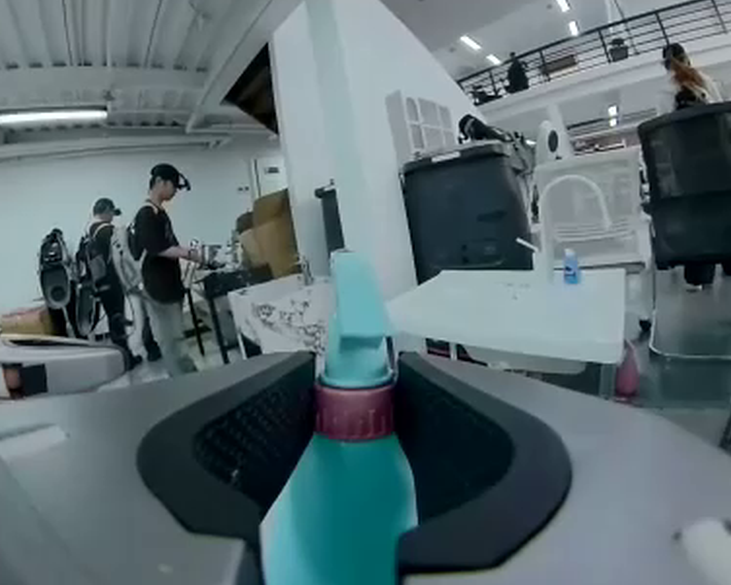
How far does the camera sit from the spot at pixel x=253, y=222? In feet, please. 6.6
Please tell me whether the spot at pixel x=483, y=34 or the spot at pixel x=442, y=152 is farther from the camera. spot at pixel x=483, y=34
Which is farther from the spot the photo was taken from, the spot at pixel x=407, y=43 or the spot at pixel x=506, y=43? spot at pixel x=506, y=43
